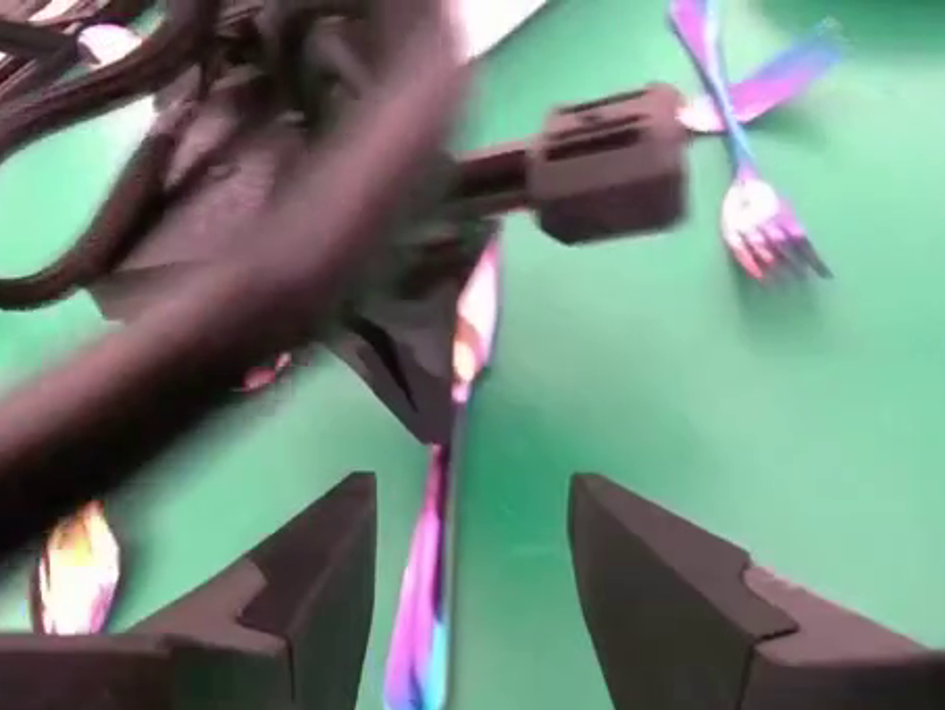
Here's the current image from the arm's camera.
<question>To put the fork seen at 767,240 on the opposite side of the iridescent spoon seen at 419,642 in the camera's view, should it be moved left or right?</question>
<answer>left</answer>
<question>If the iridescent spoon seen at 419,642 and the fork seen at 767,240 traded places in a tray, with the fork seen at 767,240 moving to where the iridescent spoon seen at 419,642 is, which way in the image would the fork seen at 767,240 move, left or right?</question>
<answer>left</answer>
